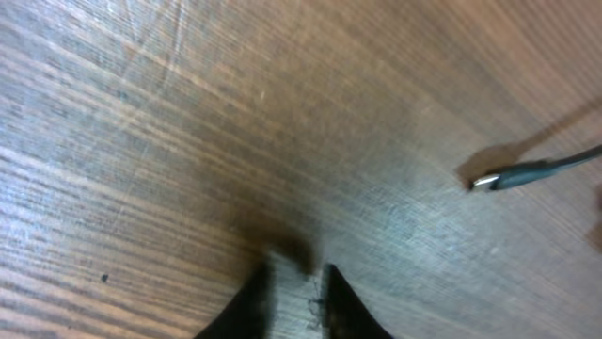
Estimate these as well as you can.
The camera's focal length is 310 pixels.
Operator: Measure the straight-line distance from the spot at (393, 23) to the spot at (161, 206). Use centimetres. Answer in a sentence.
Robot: The direct distance between the spot at (393, 23) and the spot at (161, 206) works out to 8.3 centimeters.
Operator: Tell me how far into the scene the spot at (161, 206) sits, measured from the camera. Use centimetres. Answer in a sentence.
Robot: The spot at (161, 206) lies at roughly 8.4 centimeters from the camera.
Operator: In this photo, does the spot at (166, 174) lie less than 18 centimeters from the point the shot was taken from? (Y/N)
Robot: Y
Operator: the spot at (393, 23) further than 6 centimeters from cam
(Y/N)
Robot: Y
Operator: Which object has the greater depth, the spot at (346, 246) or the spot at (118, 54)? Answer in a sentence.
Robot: Comparing the spot at (346, 246) with the spot at (118, 54), the object at greater depth is the spot at (346, 246).
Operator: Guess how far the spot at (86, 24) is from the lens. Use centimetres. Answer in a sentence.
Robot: From the viewpoint of this photo, the spot at (86, 24) is 6.9 centimeters away.
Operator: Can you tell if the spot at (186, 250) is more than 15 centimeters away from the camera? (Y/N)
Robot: N
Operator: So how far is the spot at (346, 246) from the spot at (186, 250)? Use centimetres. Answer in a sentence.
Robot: A string stretched from the spot at (346, 246) to the spot at (186, 250) would measure 5.1 centimeters.
